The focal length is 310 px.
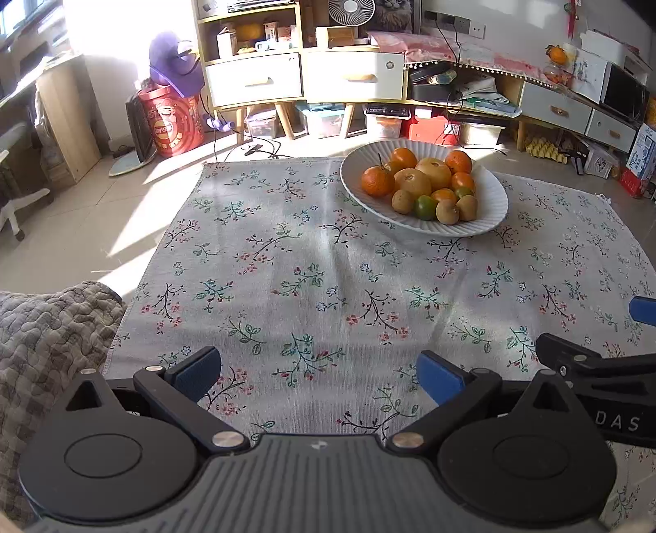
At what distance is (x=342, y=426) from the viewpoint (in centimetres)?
20.1

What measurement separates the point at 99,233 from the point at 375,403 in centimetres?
113.8

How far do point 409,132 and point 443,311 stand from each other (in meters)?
1.135

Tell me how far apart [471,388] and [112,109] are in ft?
6.186

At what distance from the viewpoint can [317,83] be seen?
97.4 centimetres

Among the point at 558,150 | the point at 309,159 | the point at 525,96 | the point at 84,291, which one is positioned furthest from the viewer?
the point at 558,150

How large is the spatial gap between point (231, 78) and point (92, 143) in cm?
104.2

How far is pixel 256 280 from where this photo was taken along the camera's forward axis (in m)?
0.287

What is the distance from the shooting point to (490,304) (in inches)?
10.23

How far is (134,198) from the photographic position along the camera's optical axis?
102.9 centimetres

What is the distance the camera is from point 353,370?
9.00 inches

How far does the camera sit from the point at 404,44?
84.0 cm

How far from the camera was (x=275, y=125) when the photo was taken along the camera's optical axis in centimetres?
115.7

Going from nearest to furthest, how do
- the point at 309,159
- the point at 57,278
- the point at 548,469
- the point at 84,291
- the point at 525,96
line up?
the point at 548,469
the point at 84,291
the point at 309,159
the point at 57,278
the point at 525,96

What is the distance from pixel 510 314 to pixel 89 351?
418 mm

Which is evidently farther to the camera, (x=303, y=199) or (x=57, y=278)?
(x=57, y=278)

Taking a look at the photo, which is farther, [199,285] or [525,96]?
[525,96]

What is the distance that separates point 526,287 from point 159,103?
4.499 feet

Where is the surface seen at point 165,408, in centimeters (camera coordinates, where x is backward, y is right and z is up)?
(-6.9, -4.1, -3.4)

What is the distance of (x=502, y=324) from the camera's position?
0.244m

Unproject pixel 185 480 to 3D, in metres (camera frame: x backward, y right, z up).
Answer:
(-0.045, -0.025, -0.038)

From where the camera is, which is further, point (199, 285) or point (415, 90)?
point (415, 90)

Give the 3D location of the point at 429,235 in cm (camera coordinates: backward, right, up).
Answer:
(-32.2, 12.3, 5.1)
